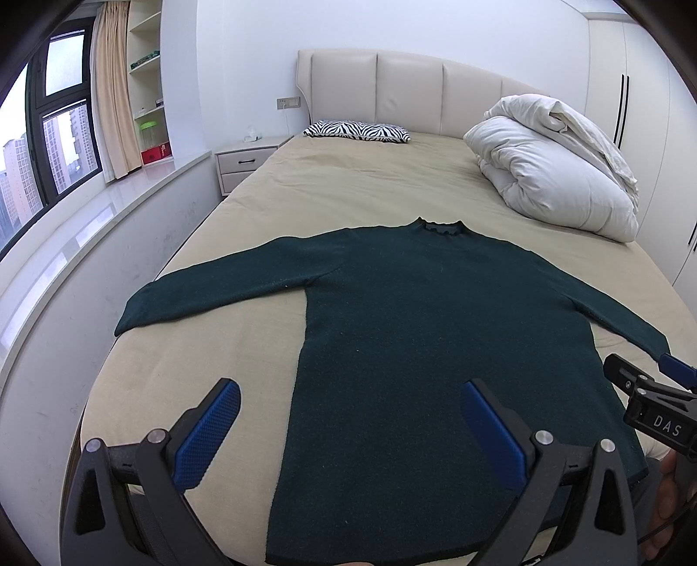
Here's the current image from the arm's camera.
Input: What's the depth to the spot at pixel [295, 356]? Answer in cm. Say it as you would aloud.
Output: thirty centimetres
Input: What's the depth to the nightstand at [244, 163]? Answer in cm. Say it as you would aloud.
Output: one hundred fifty-six centimetres
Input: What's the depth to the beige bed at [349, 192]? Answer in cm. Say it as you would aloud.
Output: sixty-five centimetres
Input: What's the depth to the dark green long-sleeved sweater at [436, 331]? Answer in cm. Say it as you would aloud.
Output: thirty-two centimetres
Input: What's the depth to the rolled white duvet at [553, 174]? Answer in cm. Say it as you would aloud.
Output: fifty-one centimetres
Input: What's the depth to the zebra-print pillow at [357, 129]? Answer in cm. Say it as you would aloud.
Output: one hundred twenty-six centimetres
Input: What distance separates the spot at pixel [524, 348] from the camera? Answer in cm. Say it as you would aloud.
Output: thirty centimetres
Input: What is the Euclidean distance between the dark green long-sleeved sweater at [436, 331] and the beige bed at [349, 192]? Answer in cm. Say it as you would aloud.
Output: forty-seven centimetres
